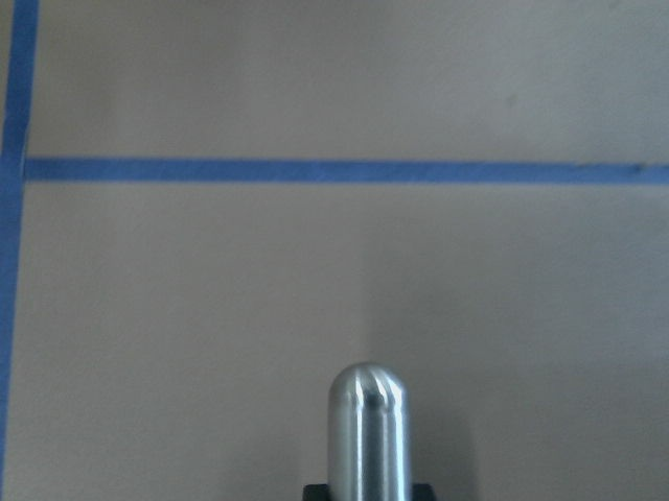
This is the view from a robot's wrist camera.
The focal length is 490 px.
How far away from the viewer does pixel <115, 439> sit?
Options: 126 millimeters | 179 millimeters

179 millimeters

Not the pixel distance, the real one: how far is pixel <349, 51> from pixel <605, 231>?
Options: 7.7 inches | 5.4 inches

5.4 inches

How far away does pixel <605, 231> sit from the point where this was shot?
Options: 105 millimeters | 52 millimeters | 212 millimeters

212 millimeters

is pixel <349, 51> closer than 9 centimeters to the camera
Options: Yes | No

No

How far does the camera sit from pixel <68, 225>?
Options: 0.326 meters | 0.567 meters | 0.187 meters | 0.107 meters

0.187 meters

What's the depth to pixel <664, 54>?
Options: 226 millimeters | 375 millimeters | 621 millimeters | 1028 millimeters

226 millimeters

